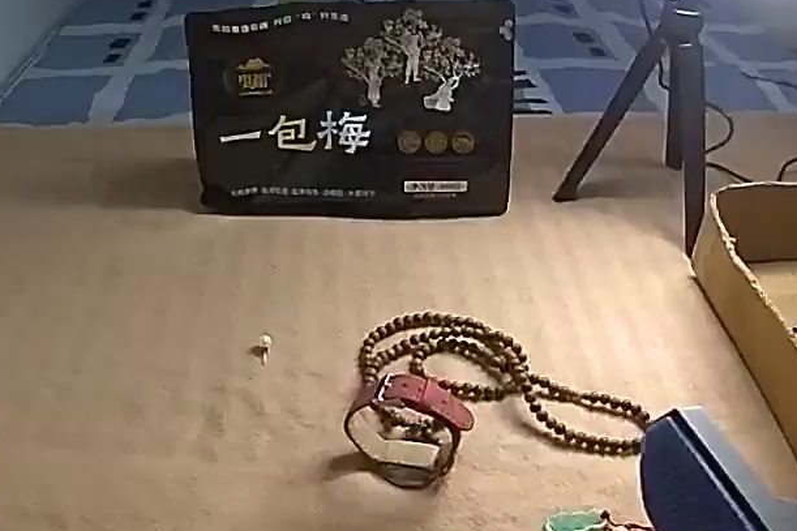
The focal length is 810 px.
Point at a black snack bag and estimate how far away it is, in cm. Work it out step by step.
Location: (351, 108)
Endpoints: (190, 104), (512, 111)
Apparent span = √((512 − 190)² + (111 − 104)²) = 322 px
Real span ≈ 23.8 cm
Distance from the camera = focal length × real span ÷ apparent span = 810 × 23.8 ÷ 322 = 59.9 cm
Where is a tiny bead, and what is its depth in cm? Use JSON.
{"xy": [264, 346], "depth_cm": 48.2}
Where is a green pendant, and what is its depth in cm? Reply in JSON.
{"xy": [570, 529], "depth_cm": 35.5}
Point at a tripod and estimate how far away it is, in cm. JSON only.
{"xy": [685, 86], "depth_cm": 53.9}
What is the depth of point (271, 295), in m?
0.530
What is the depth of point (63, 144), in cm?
71.1
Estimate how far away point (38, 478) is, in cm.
39.2
